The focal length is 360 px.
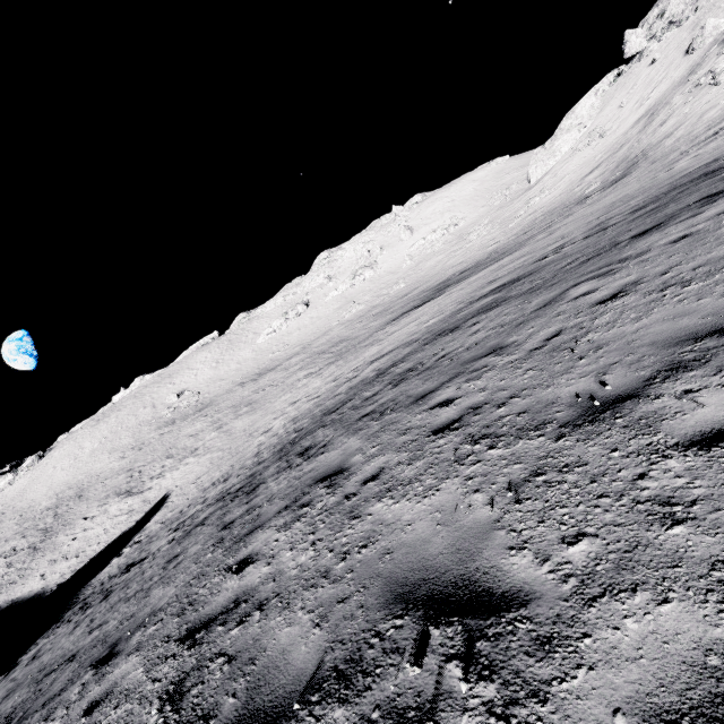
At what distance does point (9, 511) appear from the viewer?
5441cm

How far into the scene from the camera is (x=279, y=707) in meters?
2.60

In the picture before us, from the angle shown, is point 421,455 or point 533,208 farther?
point 533,208

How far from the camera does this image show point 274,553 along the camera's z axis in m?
5.06

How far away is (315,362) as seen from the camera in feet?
128

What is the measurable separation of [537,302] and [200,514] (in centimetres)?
1404

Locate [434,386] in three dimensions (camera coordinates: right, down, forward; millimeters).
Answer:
(1590, 530, 7891)

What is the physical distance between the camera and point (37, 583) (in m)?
26.8

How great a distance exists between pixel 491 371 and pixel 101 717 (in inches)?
271

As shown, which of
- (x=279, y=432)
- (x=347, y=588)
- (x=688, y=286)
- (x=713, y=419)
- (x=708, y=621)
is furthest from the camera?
(x=279, y=432)

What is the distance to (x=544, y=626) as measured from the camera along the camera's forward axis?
213cm

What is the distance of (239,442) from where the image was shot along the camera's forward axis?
95.4ft

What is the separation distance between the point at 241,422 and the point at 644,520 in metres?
35.9

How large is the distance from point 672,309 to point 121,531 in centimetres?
3526

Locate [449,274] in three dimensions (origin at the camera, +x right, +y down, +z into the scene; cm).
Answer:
(1038, -1038, 4284)

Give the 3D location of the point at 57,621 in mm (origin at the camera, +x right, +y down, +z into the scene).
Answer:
(-13909, 11845, 16516)

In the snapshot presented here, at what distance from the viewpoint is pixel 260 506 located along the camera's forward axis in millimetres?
7930

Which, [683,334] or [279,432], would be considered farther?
[279,432]

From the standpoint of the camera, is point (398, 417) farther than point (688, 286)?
Yes

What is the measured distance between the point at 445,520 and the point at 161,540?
17468mm

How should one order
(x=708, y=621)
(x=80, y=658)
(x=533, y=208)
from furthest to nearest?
(x=533, y=208), (x=80, y=658), (x=708, y=621)

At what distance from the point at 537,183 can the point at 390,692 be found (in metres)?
61.1

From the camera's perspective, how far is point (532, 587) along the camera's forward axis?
238 cm
